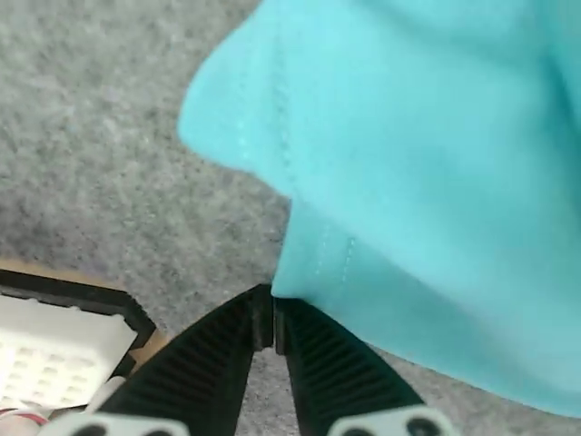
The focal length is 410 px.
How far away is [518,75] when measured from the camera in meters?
0.08

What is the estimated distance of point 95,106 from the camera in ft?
0.34

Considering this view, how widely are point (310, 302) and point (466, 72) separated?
0.236 ft

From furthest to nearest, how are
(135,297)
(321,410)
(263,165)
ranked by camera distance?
(135,297), (263,165), (321,410)

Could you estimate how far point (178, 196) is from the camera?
114mm

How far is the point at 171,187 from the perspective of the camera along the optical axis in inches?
4.45

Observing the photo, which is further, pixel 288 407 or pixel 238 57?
pixel 288 407

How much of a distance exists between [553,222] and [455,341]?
4.6 centimetres

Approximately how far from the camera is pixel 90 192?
11.8 centimetres

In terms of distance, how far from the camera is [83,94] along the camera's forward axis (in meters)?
0.10

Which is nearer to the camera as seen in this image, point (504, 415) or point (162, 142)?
point (162, 142)

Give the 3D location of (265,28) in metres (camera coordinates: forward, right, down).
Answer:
(0.087, -0.004, -0.039)

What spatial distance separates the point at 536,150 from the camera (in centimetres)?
9.0

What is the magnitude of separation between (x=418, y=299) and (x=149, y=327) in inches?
3.59

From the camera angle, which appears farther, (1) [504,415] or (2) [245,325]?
(1) [504,415]

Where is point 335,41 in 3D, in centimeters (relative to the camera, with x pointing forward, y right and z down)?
(8.6, 1.0, -3.6)

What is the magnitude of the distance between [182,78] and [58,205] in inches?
2.31

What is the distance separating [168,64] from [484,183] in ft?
0.25

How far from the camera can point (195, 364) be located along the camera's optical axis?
0.299ft

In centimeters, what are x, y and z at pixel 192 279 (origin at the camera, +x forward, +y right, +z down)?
(13.0, -2.9, 2.1)

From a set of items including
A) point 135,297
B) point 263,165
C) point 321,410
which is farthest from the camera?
point 135,297

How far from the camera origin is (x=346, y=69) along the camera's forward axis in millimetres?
89

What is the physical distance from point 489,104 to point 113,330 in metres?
0.13
